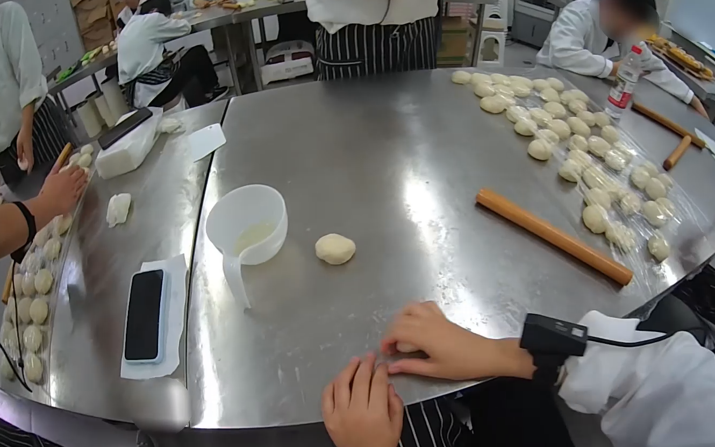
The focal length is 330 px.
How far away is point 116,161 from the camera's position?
59.7 cm

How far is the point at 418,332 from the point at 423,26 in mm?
827

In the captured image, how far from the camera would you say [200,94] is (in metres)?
1.883

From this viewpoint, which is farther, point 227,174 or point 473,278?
point 227,174

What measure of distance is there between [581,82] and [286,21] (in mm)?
2279

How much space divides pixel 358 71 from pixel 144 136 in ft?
1.906

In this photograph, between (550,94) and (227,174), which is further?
(550,94)

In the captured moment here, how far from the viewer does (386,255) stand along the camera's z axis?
46.9 cm

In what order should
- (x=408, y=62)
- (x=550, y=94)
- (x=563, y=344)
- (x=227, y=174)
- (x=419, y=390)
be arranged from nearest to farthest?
(x=563, y=344)
(x=419, y=390)
(x=227, y=174)
(x=550, y=94)
(x=408, y=62)

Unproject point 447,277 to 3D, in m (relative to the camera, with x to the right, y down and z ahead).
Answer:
(0.122, 0.076, 0.435)

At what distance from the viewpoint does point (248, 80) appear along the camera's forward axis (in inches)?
90.83

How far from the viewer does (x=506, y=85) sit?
29.09 inches

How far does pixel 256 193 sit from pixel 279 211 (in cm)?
4.3

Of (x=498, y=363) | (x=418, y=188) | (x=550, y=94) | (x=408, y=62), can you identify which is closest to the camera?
(x=498, y=363)

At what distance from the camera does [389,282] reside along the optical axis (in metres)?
0.443

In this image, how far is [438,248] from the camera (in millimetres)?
465

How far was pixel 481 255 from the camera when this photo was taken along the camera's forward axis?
17.72 inches

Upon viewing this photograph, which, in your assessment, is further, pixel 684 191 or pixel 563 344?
pixel 684 191

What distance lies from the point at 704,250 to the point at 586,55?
0.774 meters

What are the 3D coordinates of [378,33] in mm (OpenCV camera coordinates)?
(41, -485, 744)

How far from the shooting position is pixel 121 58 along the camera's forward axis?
1.219 metres

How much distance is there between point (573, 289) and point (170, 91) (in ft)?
6.459

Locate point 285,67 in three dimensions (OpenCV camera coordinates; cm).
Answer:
(-50.1, -102.1, 197.7)
